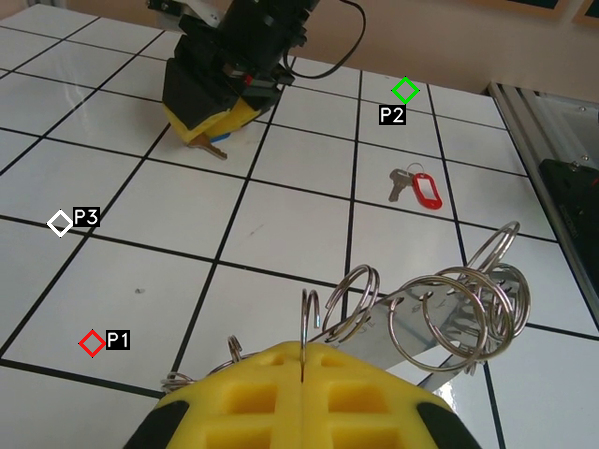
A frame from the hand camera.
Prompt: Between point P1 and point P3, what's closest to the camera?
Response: point P1

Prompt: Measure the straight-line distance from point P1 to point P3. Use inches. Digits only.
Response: 4.4

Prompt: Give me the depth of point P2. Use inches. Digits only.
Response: 20.6

